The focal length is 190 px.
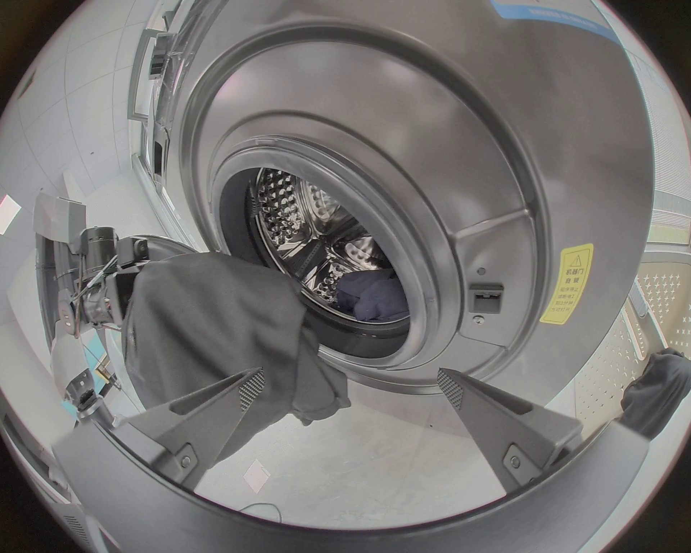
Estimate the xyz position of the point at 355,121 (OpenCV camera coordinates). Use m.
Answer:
(0.004, -0.079, 0.078)

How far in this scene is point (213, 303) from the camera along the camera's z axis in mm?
139

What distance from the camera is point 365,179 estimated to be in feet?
0.314

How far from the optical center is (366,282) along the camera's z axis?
37.9 cm

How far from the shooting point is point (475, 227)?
0.082 meters

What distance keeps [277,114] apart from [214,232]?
251mm

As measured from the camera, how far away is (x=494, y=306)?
0.101 m

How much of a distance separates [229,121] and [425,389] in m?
0.367

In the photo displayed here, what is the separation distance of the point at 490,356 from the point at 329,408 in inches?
6.99

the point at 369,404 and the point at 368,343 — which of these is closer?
the point at 368,343

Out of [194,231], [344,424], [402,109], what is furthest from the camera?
[344,424]

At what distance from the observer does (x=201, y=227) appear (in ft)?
0.896

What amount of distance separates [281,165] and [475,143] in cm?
11.4

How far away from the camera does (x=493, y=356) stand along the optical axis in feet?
0.403

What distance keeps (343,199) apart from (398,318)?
0.732ft

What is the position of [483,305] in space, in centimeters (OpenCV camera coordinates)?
(9.1, 1.9, 10.5)

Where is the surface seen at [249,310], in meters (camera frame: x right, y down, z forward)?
(-0.082, 0.030, 0.147)

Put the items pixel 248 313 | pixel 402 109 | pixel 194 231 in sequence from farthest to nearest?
pixel 194 231
pixel 248 313
pixel 402 109

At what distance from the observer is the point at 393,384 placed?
0.888 feet

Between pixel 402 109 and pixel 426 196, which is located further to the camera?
pixel 426 196

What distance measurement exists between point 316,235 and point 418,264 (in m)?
0.500

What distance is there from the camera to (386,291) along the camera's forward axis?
0.981 feet

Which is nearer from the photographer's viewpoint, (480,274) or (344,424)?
(480,274)
